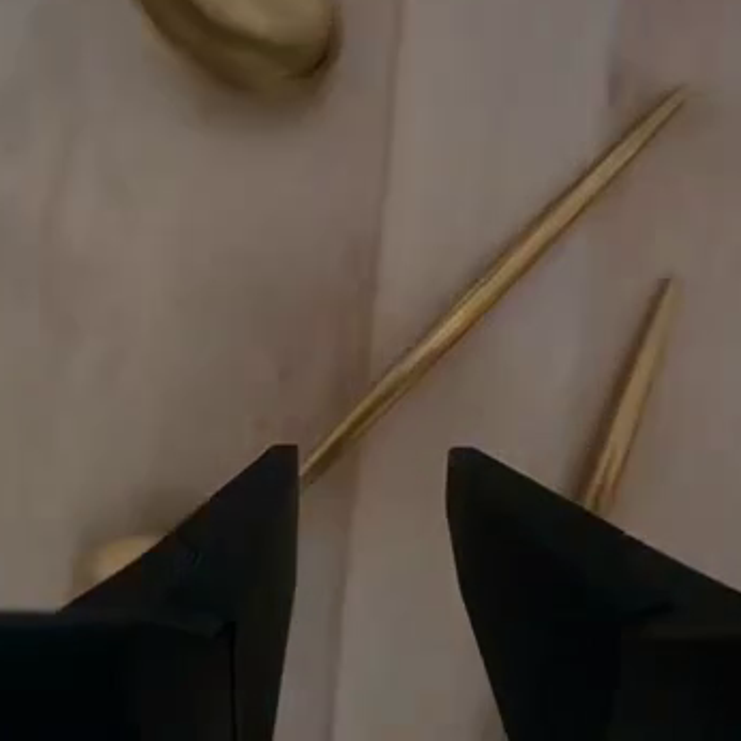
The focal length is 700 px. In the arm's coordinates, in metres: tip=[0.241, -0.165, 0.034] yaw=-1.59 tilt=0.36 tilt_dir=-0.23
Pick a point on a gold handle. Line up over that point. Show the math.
Gold handle: at (495, 283)
Where the gripper would land: (349, 449)
Error right in the picture ≈ 0.031 m
Error up in the picture ≈ 0.036 m
Picture right, in the arm's axes = (cos(yaw), sin(yaw)) = (cos(-1.59), sin(-1.59)) = (-0.019, -1.000)
Picture up, in the arm's axes = (-sin(yaw), cos(yaw)) = (1.000, -0.019)
Move = error right × picture right + error up × picture up = 0.031 × (-0.019, -1.000) + 0.036 × (1.000, -0.019) = (0.035, -0.032) m
Goal = tip + move = (0.241, -0.165) + (0.035, -0.032) = (0.276, -0.197) m
Distance to move = √(0.035² + (-0.032)²) = 0.047 m
Lined up to begin with (within 0.02 m)? 0.047 ≥ 0.02, so no
